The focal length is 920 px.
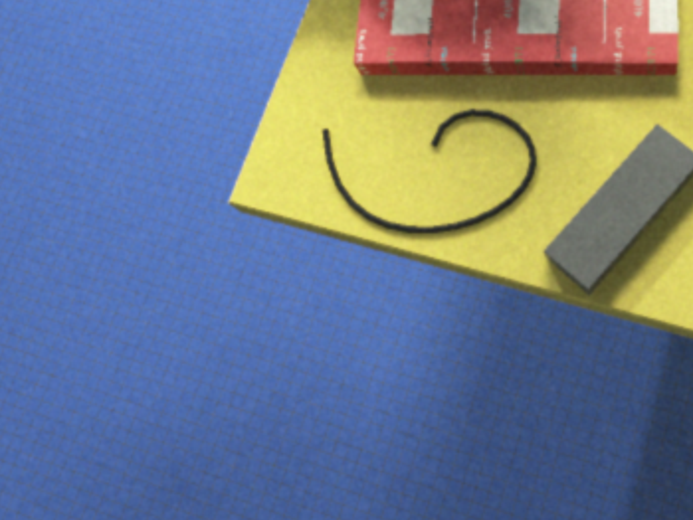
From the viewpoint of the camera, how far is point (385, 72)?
0.71m

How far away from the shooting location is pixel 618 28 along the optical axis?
64.9cm

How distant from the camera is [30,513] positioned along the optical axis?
4.740ft

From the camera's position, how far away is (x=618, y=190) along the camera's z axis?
623 millimetres

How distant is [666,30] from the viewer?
0.64m

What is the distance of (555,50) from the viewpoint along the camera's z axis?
2.162 ft

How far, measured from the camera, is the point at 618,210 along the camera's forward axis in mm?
620
